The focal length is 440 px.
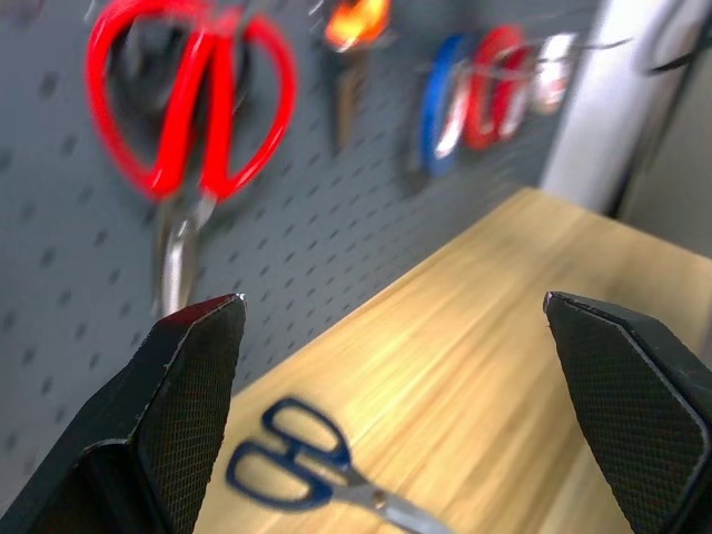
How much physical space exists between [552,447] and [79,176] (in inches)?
14.54

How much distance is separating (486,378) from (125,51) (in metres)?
0.358

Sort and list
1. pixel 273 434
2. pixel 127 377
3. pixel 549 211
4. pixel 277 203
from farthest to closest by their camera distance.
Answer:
1. pixel 549 211
2. pixel 273 434
3. pixel 277 203
4. pixel 127 377

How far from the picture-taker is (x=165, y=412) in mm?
64

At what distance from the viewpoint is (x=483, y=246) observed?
21.98 inches

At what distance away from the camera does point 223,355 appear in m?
0.089

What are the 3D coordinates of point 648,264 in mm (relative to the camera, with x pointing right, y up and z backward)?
(379, 7, -559)

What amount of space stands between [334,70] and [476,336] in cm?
28.4

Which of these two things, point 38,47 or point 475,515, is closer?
point 38,47

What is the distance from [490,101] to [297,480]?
36.8cm

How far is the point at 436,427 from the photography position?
1.154 ft

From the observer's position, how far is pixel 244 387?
0.368m

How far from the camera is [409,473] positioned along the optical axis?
321mm

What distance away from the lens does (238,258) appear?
11.39 inches

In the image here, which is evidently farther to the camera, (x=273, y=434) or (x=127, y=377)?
(x=273, y=434)

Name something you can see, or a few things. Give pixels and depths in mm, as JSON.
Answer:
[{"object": "scissors", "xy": [299, 467], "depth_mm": 316}]

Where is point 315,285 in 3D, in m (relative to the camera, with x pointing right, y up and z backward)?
(-0.034, -0.013, -0.376)

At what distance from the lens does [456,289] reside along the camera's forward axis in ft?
1.594
